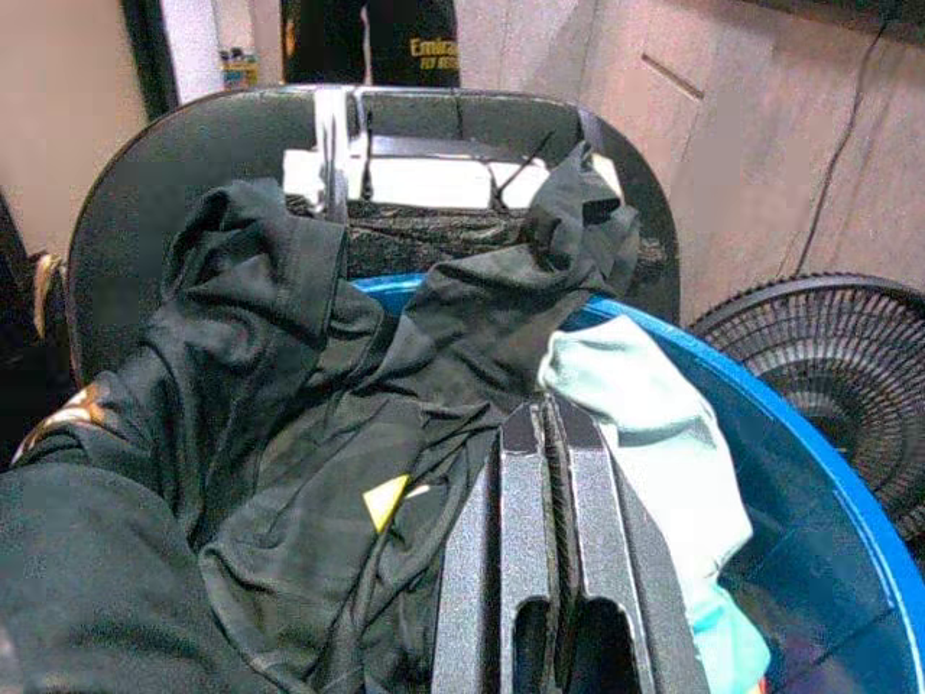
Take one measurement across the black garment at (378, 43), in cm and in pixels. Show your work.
Physical size ≈ 28.2 cm
Endpoints: (284, 43), (455, 43)
Size in the image = 455 − 284 = 171 px
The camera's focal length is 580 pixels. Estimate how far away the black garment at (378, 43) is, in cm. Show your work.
Distance = focal length × physical size / size in the image = 580 × 28.2 / 171 = 95.6 cm
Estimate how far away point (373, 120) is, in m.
0.34
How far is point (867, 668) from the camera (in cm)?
20.1
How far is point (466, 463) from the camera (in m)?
0.27
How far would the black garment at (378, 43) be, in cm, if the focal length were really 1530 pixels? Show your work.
Distance = focal length × physical size / size in the image = 1530 × 28.2 / 171 = 252.3 cm
